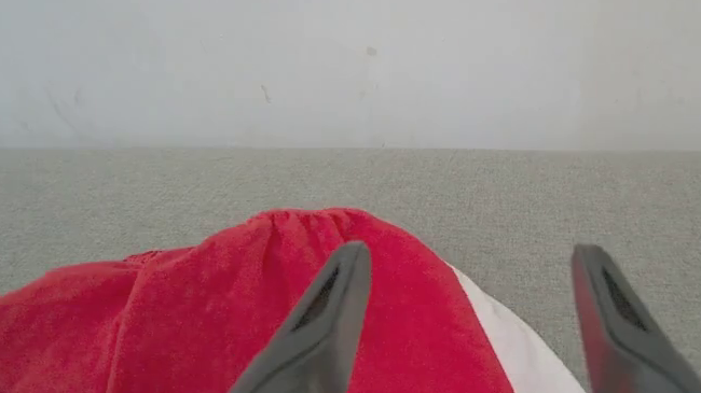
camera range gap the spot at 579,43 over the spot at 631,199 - 13.8 cm
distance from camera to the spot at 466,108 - 56.5 cm
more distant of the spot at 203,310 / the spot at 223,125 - the spot at 223,125
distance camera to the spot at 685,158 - 40.2 cm
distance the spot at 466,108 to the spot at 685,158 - 23.4 cm
